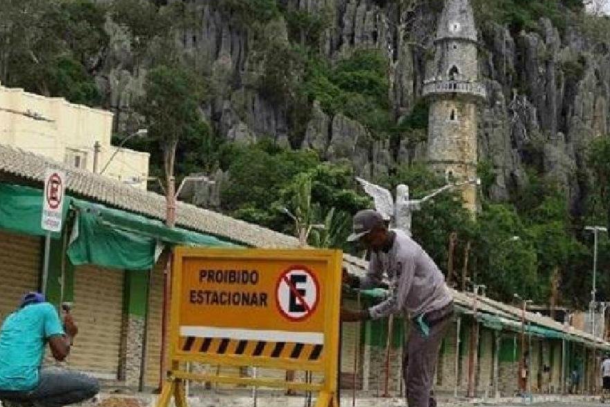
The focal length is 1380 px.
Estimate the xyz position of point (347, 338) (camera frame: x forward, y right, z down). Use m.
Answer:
(36.60, 1.12, 3.57)

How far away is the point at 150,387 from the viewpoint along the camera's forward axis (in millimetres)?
24641

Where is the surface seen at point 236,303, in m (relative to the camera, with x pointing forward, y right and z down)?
(8.36, -0.41, 0.60)

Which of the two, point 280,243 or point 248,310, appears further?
point 280,243

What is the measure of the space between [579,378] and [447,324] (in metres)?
66.5

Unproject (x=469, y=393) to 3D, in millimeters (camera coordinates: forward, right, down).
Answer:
(41187, 4898, 5652)

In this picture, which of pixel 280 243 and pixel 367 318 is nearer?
pixel 367 318

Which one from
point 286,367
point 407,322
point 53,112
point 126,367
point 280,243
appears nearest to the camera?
point 286,367

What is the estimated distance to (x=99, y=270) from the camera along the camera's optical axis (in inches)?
982

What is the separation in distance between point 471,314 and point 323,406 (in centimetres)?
3223

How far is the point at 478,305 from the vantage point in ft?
147

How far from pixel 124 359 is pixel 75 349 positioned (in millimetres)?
1516

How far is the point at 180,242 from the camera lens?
924 inches

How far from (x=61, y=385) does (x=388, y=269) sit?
8.73ft

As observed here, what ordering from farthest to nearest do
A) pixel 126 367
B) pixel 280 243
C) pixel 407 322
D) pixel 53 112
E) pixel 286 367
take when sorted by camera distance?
1. pixel 53 112
2. pixel 280 243
3. pixel 126 367
4. pixel 407 322
5. pixel 286 367

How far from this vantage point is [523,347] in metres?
47.4

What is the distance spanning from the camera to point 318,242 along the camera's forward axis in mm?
55655

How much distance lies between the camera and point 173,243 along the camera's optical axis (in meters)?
23.5

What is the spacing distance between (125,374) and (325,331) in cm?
1801

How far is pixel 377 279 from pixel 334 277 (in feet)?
4.94

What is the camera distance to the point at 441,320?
376 inches

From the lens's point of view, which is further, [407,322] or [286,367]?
[407,322]

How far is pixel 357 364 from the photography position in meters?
36.1
